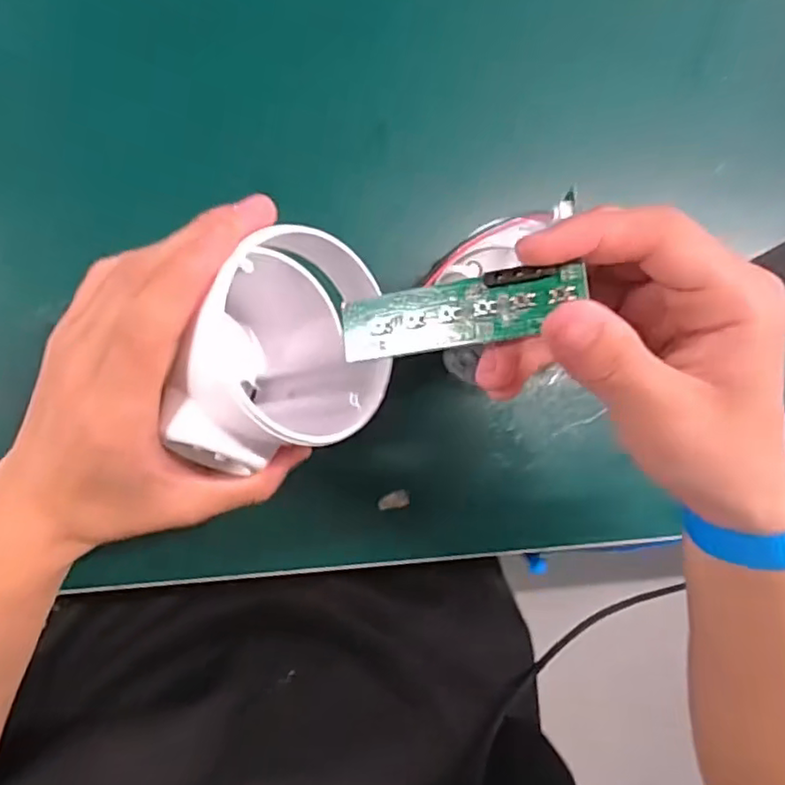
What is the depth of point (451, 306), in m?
0.20
